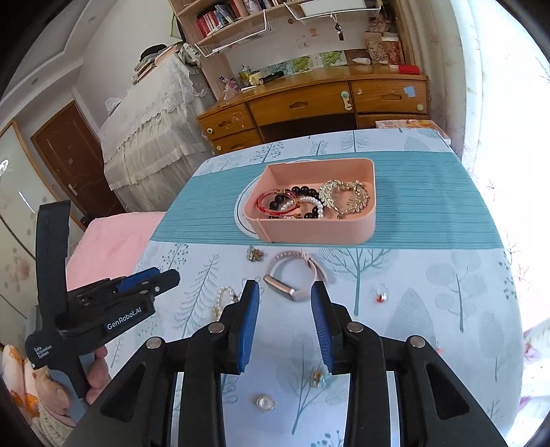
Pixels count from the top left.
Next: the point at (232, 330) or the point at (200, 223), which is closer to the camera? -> The point at (232, 330)
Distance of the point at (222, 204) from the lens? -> 15.4 in
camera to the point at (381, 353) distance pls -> 2.5 in
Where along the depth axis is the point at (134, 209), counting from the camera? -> 70.2 in
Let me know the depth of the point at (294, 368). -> 6.8 in
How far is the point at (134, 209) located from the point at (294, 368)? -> 89.5 in
